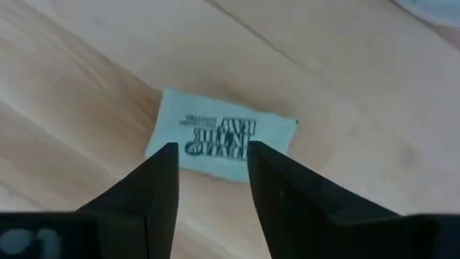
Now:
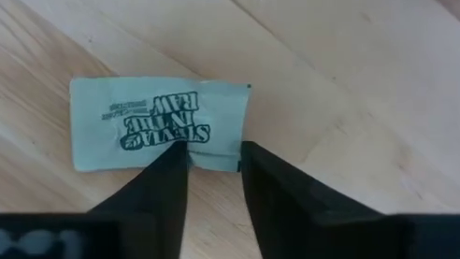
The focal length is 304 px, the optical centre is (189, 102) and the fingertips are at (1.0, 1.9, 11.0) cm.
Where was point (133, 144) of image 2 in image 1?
[193, 150]
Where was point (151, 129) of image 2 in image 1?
[213, 142]
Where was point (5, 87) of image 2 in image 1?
[80, 113]
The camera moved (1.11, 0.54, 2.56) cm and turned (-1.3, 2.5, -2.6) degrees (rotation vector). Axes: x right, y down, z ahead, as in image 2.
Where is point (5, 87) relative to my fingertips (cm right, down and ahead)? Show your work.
In image 1: (80, 113)
Lens distortion: small
Without the rotation = (80, 113) rotated by (1.3, -2.5, 2.6) degrees = (65, 101)
Disparity in x = 65 - 5 = 60 px
Pixels from centre = 65 - 189 = -124 px
Depth = (focal length * move right - pixels from centre * move ahead) / disparity = (304 * 1.11 - (-124) * 2.56) / 60 = (337.44 - (-317.44)) / 60 = 654.88 / 60 = 10.9 cm
Right of the camera = (x - centre x) * depth / focal length = (5 - 189) * 10.9 / 304 = -6.6 cm
Down from the camera = (y - centre y) * depth / focal length = (87 - 102) * 10.9 / 304 = -0.5 cm
From the fingertips = (right, down, depth) - fingertips = (-6.6, -0.5, 10.9) - (1.0, 1.9, 11.0) = (-7.6, -2.4, -0.1) cm
Between the fingers? no
